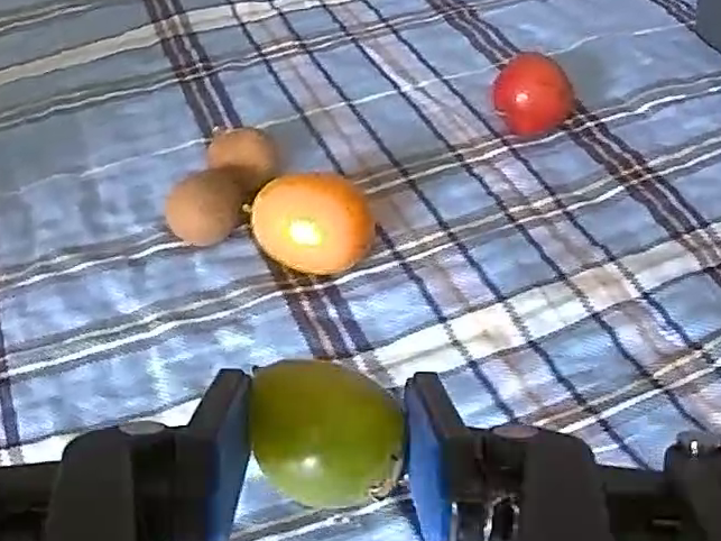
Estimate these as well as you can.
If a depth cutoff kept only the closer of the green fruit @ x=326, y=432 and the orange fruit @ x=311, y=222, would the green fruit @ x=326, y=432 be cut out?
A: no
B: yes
A
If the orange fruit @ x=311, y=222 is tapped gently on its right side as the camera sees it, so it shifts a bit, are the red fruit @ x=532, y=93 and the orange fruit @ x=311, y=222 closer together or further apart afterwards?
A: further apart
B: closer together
A
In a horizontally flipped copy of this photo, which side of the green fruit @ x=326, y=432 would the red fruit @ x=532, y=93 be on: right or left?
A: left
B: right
A
